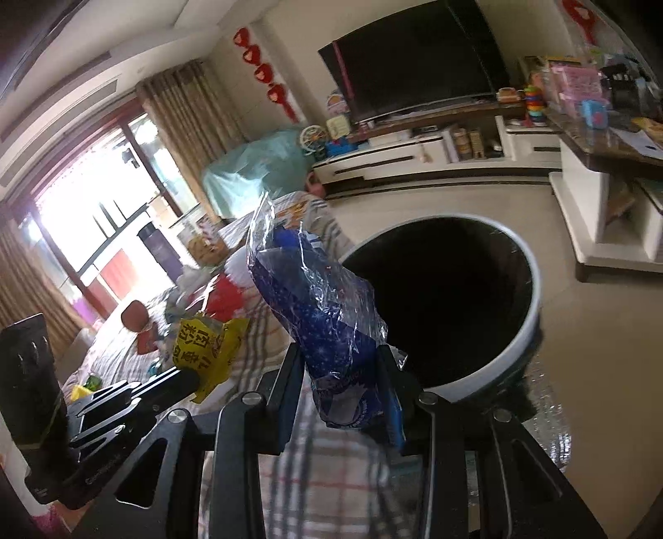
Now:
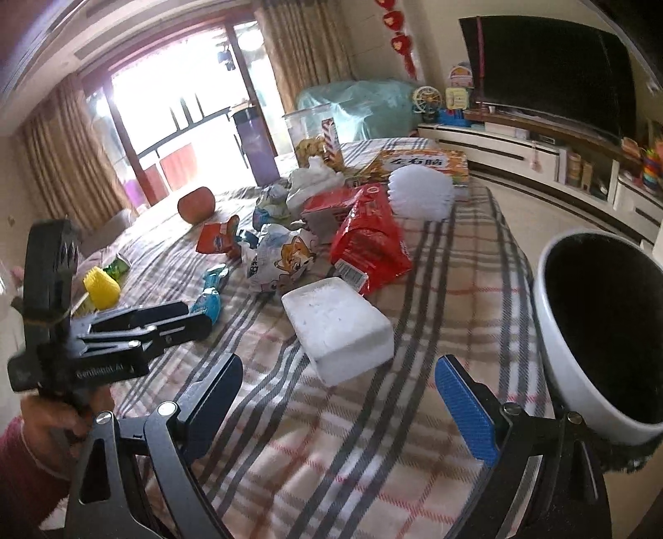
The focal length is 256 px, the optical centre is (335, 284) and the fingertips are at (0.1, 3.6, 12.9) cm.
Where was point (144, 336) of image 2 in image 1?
[129, 415]
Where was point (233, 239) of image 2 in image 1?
[158, 339]
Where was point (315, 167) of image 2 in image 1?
[188, 272]
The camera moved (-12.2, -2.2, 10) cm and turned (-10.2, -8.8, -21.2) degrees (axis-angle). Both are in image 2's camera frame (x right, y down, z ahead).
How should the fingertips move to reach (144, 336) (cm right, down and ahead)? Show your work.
Same point in image 1: (129, 415)
Lens distortion: too large to triangulate
Depth by eye ≈ 12.4 cm
Right of the camera ≈ -11.9 cm
Down from the camera ≈ 3.2 cm
Offset = (right, down, depth) − fingertips = (-11.9, 3.2, 12.4) − (0.1, 3.6, 12.9) = (-12.0, -0.4, -0.5) cm
Is that point where the fingertips would close? no
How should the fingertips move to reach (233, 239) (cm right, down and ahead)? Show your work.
Same point in image 1: (158, 339)
Lens distortion: too large to triangulate
Depth by eye ≈ 30.0 cm
Right of the camera ≈ -12.8 cm
Down from the camera ≈ -5.7 cm
Offset = (right, down, depth) − fingertips = (-12.8, -5.7, 30.0) − (0.1, 3.6, 12.9) = (-12.9, -9.3, 17.1) cm
Is that point where the fingertips would close? no
